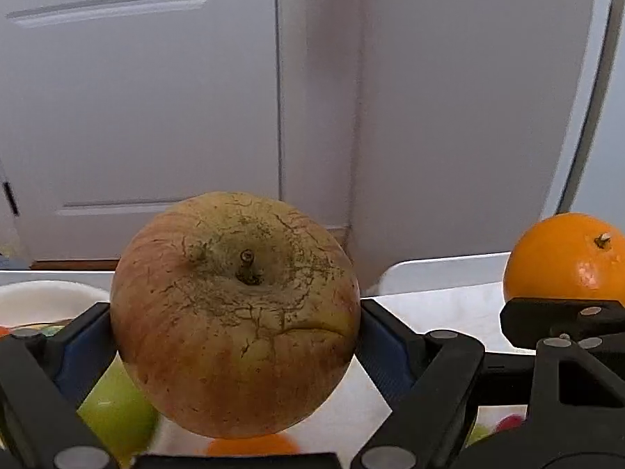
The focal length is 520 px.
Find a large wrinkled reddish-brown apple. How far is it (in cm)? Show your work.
Pixel: (233, 296)
Endpoints: (111, 314), (359, 314)
Size in pixels = 359 - 111 = 248 px
Real size ≈ 6.3 cm
Depth = focal length * real size / size in pixels = 520 * 6.3 / 248 = 13.2 cm
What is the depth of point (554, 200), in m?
0.418
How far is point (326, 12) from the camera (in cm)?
110.8
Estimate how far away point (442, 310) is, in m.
0.356
